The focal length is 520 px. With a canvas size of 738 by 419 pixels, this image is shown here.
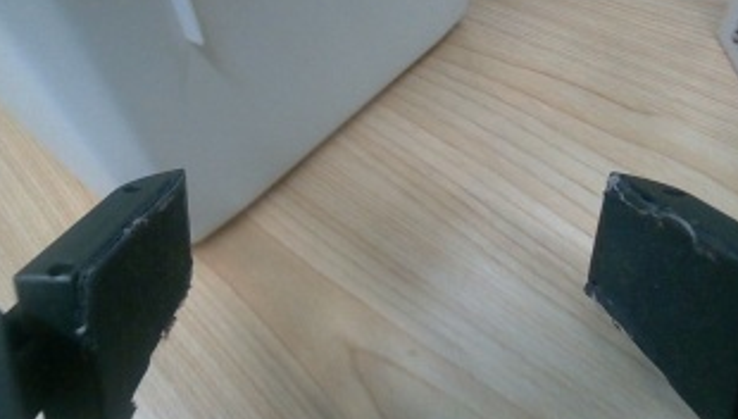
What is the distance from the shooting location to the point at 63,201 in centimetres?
17.4

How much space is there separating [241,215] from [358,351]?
0.193ft

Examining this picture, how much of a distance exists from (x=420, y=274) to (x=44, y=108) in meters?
0.106

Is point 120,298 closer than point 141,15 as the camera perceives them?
Yes

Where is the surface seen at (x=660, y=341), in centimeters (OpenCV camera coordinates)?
(4.5, 2.0, 8.3)

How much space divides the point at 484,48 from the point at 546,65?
25 mm

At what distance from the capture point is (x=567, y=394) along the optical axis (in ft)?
0.423

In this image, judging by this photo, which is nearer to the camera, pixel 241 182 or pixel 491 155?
pixel 241 182

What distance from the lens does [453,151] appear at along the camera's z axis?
177mm

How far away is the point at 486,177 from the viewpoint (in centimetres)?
16.9

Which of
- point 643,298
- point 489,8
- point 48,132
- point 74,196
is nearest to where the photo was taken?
point 643,298

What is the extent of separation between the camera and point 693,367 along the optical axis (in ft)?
0.253

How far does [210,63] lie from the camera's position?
0.393 feet

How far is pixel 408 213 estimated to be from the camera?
0.533 ft

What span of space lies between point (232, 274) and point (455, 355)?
0.221 feet

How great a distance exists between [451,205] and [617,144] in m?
0.061

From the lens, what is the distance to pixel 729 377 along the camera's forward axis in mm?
71

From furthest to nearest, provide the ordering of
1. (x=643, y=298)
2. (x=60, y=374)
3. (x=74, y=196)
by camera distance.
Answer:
(x=74, y=196) > (x=643, y=298) > (x=60, y=374)

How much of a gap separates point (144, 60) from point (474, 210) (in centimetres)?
10.3

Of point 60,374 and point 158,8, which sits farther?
point 158,8

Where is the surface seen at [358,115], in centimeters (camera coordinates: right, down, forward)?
(-0.4, -3.5, 19.0)

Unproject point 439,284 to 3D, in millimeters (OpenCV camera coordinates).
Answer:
(19, 21, 148)

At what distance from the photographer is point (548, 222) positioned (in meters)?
0.158
